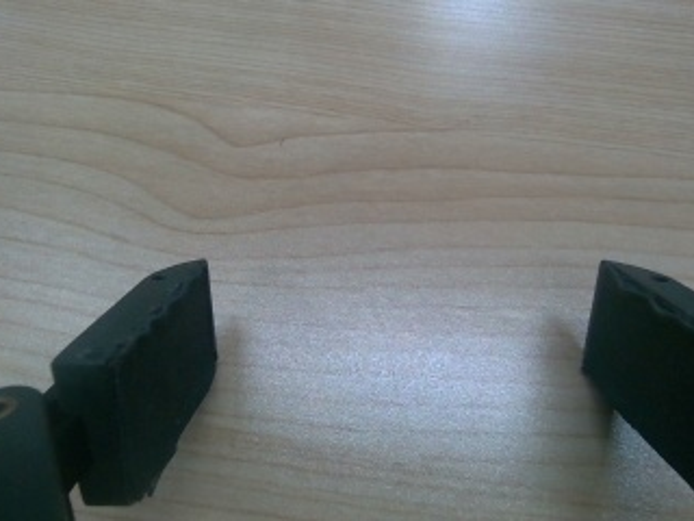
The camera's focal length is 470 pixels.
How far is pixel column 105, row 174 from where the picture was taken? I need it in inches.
5.1
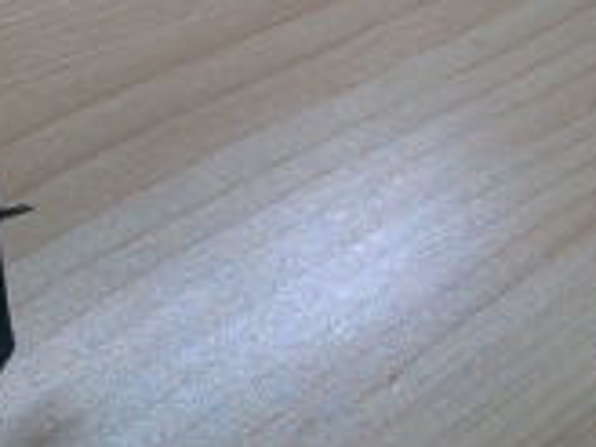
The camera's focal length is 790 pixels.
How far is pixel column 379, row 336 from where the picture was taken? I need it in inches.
5.5
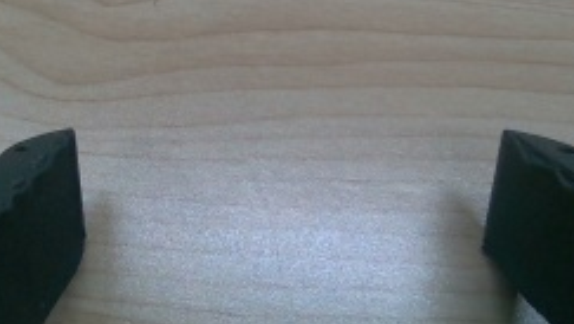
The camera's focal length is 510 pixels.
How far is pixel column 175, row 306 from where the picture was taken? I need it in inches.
3.8
